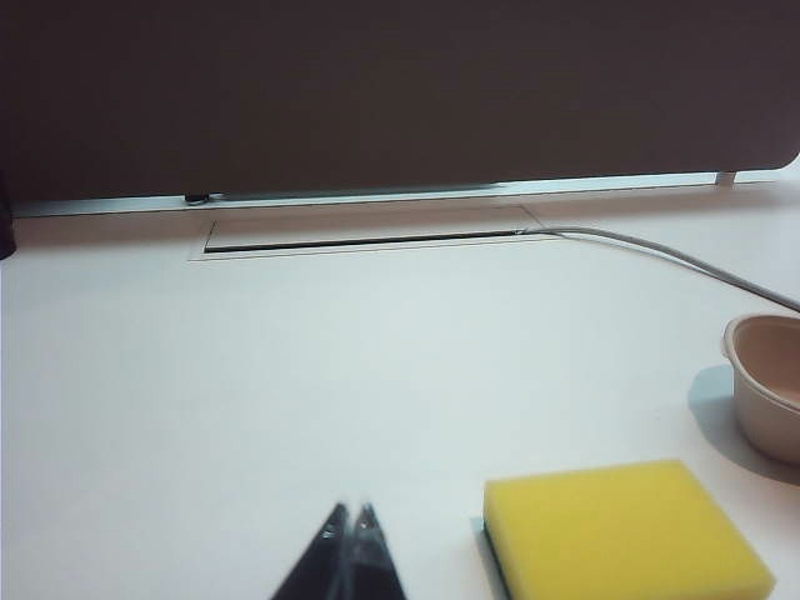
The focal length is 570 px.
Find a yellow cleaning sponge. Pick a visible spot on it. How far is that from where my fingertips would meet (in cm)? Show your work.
Where the fingertips would meet: pixel (355, 528), depth ≈ 9.5 cm
Yellow cleaning sponge: pixel (634, 531), depth ≈ 24.7 cm
Ahead = object depth − fingertip depth = 24.7 − 9.5 = 15.2 cm
Right of the fingertips ≈ 10.6 cm
Down from the fingertips ≈ 6.2 cm
Straight-line distance = √(ahead² + right² + down²) = √(15.2² + 10.6² + 6.2²) = 19.5 cm
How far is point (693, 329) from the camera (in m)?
0.460
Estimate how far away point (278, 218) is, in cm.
66.1
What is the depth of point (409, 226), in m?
0.646
